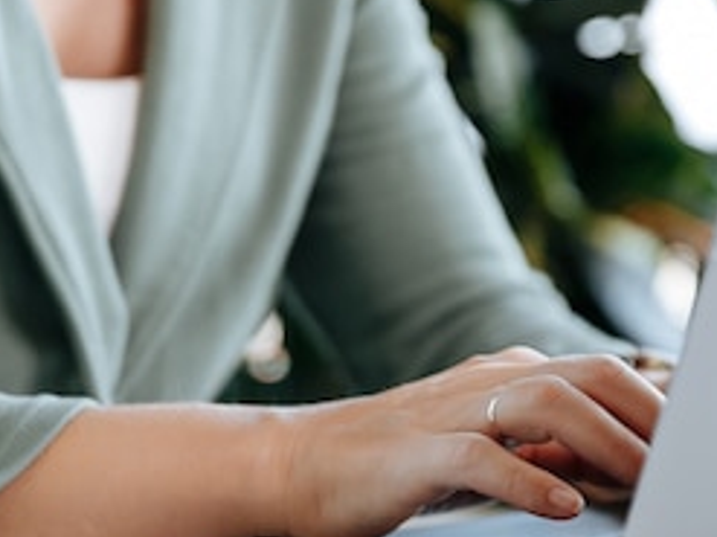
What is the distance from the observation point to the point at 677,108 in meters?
3.20

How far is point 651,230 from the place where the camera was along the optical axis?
8.89 ft

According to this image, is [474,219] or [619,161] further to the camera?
[619,161]

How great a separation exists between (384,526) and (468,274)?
0.70m

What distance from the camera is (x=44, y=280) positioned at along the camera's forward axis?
1.55 meters

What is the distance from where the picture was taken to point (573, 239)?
265cm

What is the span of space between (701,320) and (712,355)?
0.8 inches

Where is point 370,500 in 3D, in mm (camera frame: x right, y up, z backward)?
(5, -96, -1049)

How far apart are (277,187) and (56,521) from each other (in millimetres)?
659

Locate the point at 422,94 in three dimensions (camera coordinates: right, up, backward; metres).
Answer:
(0.05, 0.13, -1.84)

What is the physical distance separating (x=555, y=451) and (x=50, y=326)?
56 cm

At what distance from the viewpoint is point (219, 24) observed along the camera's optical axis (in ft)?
5.63

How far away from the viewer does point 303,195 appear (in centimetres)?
174

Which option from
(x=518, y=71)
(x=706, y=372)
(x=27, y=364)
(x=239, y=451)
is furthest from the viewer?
(x=518, y=71)

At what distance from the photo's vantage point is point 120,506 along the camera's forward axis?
110 cm

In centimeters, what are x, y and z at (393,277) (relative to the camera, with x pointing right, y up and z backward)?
(2, -1, -179)

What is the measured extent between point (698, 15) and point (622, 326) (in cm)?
71

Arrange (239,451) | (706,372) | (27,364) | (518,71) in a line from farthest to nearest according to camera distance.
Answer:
(518,71) > (27,364) > (239,451) > (706,372)

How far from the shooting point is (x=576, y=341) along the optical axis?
5.22ft

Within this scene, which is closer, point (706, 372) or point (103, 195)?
point (706, 372)

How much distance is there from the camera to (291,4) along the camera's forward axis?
178cm

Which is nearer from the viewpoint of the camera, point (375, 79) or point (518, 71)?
point (375, 79)

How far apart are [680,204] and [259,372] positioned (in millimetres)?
483
